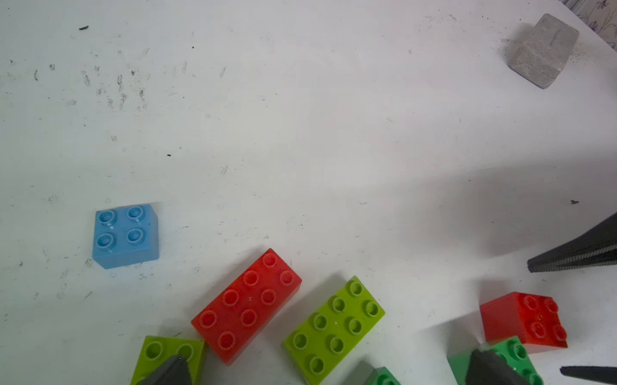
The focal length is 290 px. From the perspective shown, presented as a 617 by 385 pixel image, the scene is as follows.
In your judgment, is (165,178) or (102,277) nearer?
(102,277)

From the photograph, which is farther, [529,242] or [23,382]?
[529,242]

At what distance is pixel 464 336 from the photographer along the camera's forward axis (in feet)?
0.678

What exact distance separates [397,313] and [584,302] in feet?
0.595

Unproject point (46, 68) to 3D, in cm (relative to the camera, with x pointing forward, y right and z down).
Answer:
(28.5, -23.3, -10.3)

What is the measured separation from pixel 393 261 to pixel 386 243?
0.015m

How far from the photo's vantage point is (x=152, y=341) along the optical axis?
0.163m

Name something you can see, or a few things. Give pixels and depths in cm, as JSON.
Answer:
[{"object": "oblong grey block", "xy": [543, 50], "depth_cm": 39.7}, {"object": "table", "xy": [327, 84], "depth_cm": 33.4}]

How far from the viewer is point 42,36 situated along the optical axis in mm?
305

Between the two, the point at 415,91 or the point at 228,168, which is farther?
the point at 415,91

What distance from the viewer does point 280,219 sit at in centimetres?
23.7

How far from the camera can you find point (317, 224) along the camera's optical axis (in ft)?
0.785

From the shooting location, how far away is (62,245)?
0.676 feet

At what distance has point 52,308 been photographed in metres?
0.186

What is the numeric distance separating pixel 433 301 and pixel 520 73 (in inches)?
15.07

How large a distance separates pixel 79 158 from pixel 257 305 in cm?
18.0

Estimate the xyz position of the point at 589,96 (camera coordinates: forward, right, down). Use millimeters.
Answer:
(419, 437, -140)

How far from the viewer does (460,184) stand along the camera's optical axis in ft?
0.936
